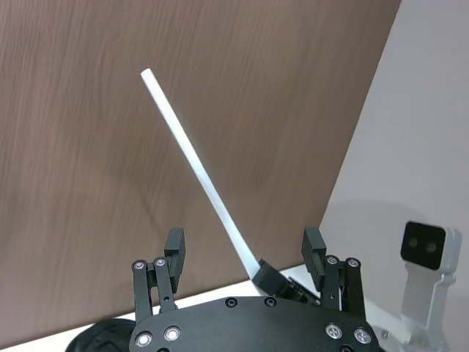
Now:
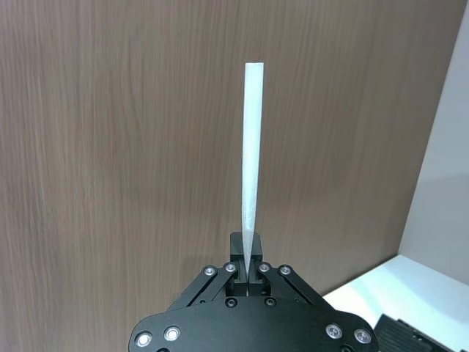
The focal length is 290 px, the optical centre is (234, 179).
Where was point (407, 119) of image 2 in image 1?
[323, 148]
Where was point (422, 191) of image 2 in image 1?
[331, 210]
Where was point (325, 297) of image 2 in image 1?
[237, 284]
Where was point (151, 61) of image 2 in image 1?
[119, 60]
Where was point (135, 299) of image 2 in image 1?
[72, 243]
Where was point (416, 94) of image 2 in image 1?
[332, 129]
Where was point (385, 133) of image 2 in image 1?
[303, 154]
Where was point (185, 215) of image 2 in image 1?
[126, 182]
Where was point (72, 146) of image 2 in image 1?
[46, 108]
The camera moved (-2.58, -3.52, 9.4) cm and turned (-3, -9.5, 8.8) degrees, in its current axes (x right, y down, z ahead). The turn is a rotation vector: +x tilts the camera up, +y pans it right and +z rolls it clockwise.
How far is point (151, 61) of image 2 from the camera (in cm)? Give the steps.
Same point in image 1: (119, 60)
Lens distortion: small
Corrected for the turn = (119, 60) rotated by (3, 9.5, -8.8) degrees = (153, 64)
Disparity in y = 64 - 61 = 3 px, too small to triangulate
Depth by eye: about 23.4 cm
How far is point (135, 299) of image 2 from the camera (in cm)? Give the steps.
Same point in image 1: (72, 243)
Lens distortion: small
Corrected for the turn = (72, 243) rotated by (3, 9.5, -8.8) degrees = (141, 242)
Disparity in y = 242 - 299 = -57 px
Pixels from centre = 242 - 179 = 63 px
Depth = (focal length * move down - pixels from centre * move ahead) / disparity = (290 * (-3.52) - 63 * 9.4) / (-57) = (-1020.8 - 592.2) / (-57) = -1613 / (-57) = 28.3 cm
